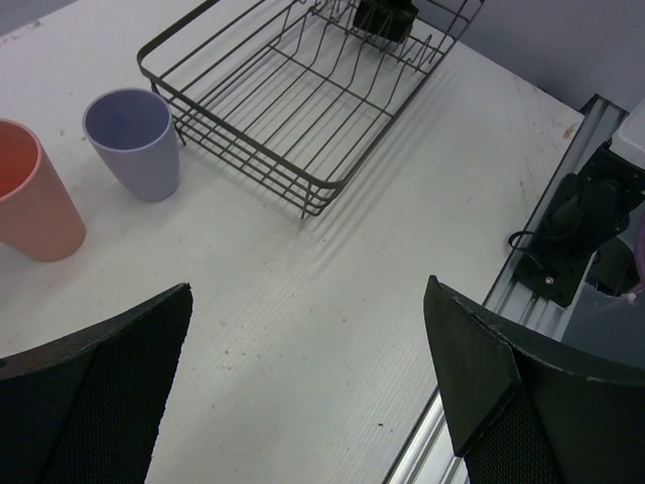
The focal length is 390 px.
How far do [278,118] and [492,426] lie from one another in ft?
1.59

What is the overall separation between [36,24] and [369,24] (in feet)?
1.50

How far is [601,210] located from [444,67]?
0.35m

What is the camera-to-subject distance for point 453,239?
18.90 inches

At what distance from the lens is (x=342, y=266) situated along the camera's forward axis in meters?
0.44

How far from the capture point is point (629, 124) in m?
0.35

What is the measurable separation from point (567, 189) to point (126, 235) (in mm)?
555

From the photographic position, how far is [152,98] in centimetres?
37.8

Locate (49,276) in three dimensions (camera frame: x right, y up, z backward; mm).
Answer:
(-279, -32, -388)

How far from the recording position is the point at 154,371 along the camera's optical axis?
0.373 ft

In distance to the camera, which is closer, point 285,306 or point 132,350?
point 132,350

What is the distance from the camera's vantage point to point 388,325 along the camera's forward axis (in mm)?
420

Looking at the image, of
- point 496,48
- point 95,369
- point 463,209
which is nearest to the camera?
point 95,369

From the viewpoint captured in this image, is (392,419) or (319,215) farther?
(319,215)

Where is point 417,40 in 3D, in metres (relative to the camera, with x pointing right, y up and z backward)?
(0.142, 0.326, -0.623)

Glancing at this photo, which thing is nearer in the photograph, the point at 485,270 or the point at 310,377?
the point at 310,377

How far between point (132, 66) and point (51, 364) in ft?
1.84

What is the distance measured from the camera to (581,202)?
41.5 cm

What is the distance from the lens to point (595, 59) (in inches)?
23.85

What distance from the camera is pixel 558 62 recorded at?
0.64 m

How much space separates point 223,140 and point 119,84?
0.16 metres

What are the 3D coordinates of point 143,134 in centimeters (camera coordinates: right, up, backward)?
(-19.8, 11.8, -41.6)

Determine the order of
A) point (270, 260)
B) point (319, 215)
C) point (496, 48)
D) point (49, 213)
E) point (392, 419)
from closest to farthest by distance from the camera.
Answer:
point (49, 213) < point (392, 419) < point (270, 260) < point (319, 215) < point (496, 48)
